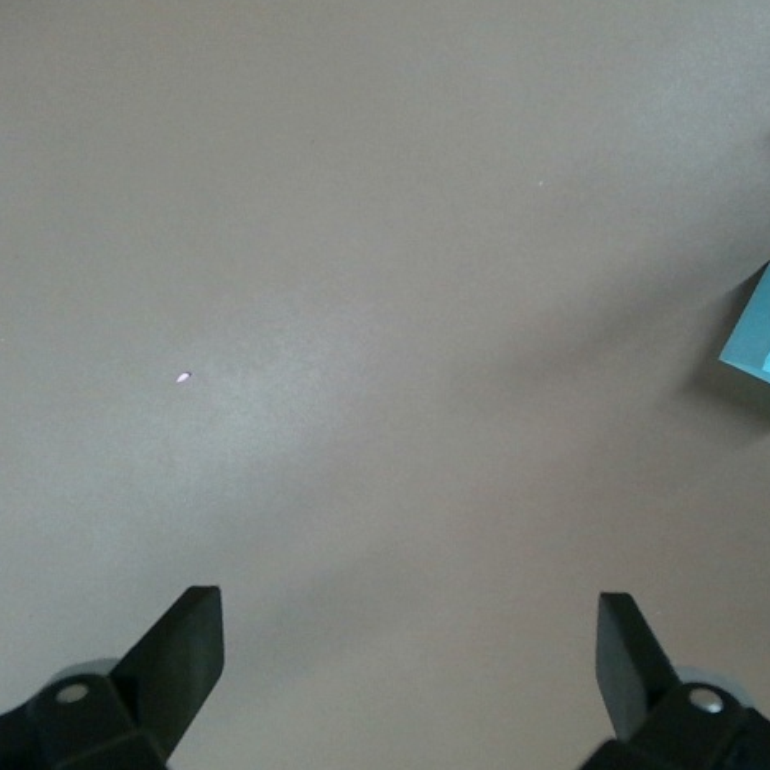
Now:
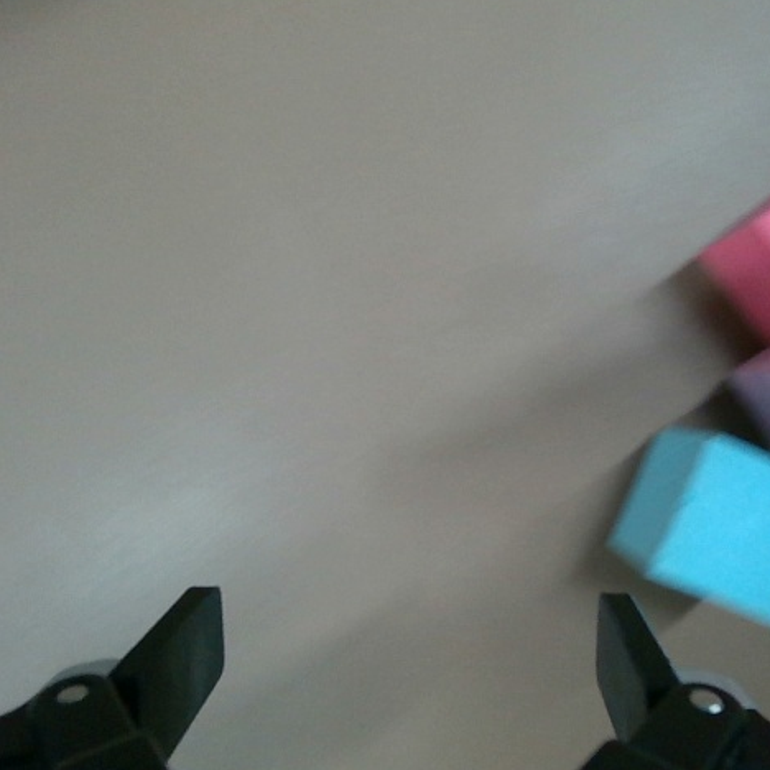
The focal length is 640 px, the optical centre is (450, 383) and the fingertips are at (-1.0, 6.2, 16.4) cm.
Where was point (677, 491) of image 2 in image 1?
out of view
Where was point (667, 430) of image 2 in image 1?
out of view
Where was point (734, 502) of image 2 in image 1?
out of view
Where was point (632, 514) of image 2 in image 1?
[744, 329]
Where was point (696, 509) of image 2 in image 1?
out of view
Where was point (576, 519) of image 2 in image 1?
[687, 340]
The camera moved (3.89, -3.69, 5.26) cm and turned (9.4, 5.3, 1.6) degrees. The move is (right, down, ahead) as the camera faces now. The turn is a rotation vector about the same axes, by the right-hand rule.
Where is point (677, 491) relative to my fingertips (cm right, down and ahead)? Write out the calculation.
Same point in image 1: out of view, so can't triangulate
Depth ≈ 26.8 cm
Right of the camera = (x - centre x) * depth / focal length = (677 - 450) * 26.8 / 640 = 9.5 cm
Down from the camera = (y - centre y) * depth / focal length = (491 - 383) * 26.8 / 640 = 4.5 cm
Offset = (right, down, depth) - fingertips = (9.5, 4.5, 26.8) - (-1.0, 6.2, 16.4) = (10.5, -1.7, 10.4) cm
Is that point where the fingertips would close? no
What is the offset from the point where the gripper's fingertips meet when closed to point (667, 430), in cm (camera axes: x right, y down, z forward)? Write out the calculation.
Same point in image 1: out of view, so can't triangulate
Depth ≈ 30.6 cm
Right of the camera = (x - centre x) * depth / focal length = (667 - 450) * 30.6 / 640 = 10.4 cm
Down from the camera = (y - centre y) * depth / focal length = (430 - 383) * 30.6 / 640 = 2.2 cm
Offset = (right, down, depth) - fingertips = (10.4, 2.2, 30.6) - (-1.0, 6.2, 16.4) = (11.4, -4.0, 14.2) cm
Is that point where the fingertips would close? no
